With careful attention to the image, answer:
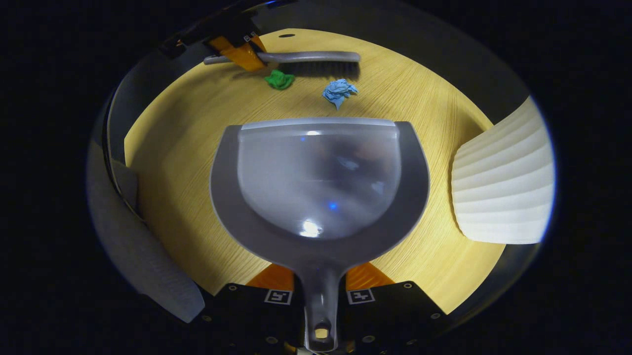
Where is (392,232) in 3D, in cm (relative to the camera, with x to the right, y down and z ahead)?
(6.7, 5.2, 12.3)

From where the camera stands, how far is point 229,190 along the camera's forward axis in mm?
145

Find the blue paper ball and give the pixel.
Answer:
(338, 91)

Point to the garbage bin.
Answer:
(503,187)

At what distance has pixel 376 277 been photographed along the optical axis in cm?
8.3

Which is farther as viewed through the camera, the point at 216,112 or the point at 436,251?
the point at 216,112

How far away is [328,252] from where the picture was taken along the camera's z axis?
12.6 cm

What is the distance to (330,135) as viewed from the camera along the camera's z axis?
0.168m

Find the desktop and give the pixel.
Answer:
[168,162]

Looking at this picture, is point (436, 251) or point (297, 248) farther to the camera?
point (436, 251)

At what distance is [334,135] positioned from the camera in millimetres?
168

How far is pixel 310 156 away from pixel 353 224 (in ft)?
0.306

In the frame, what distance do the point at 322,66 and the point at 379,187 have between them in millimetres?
297

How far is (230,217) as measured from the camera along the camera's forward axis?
126 millimetres

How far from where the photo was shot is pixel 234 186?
0.500 feet

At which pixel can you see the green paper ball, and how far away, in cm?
[279, 79], 21.3 cm

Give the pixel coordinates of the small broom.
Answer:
(306, 59)

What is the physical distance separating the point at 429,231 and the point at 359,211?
135 millimetres

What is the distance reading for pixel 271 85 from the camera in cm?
22.6

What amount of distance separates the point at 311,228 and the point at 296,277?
0.220 ft

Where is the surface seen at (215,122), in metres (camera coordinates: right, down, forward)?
(-0.173, -0.115, 0.210)
